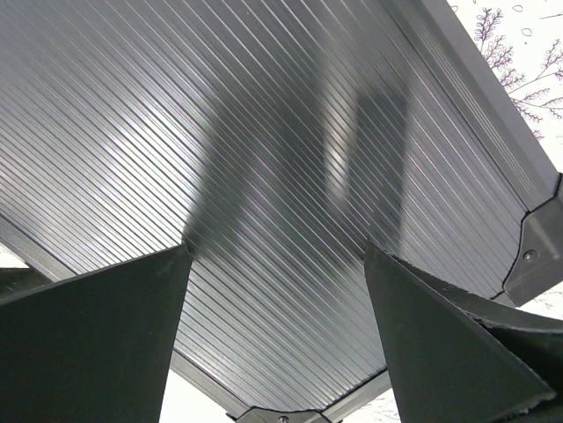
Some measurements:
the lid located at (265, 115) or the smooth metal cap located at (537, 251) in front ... lid
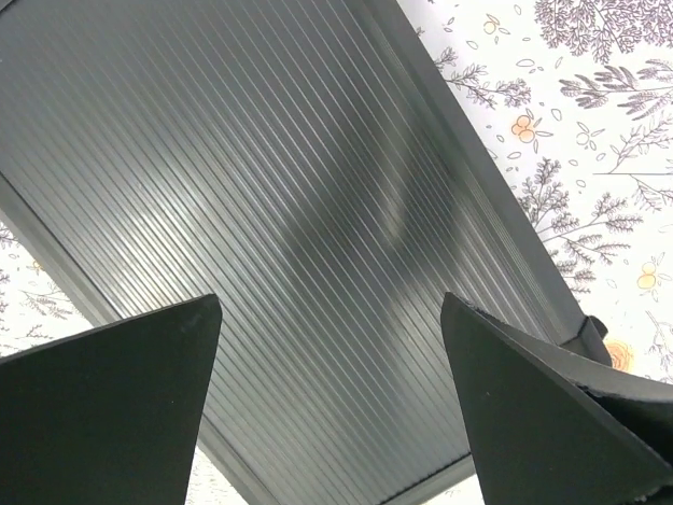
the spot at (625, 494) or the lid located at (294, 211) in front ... spot at (625, 494)
